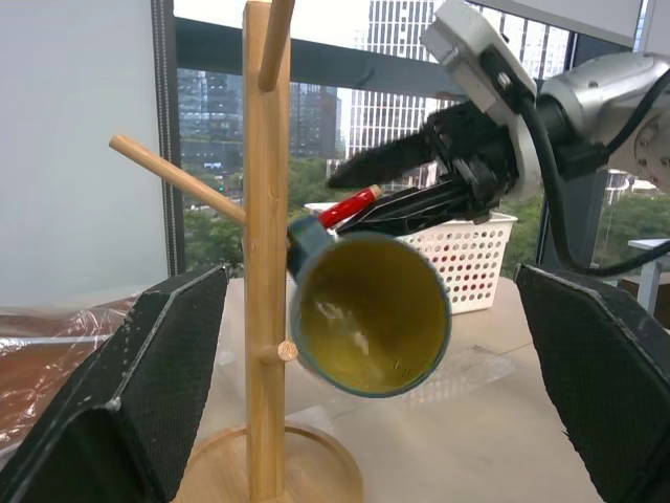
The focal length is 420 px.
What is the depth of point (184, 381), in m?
0.075
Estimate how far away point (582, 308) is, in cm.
7.4
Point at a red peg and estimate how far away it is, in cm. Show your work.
Location: (350, 205)
Edge pixels: (320, 223), (380, 191)
Apparent size = sqrt((380 - 320)**2 + (223 - 191)**2) = 68 px
Actual size ~ 3.6 cm
Depth = focal length * actual size / apparent size = 420 * 3.6 / 68 = 22.2 cm
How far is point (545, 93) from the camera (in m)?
0.240
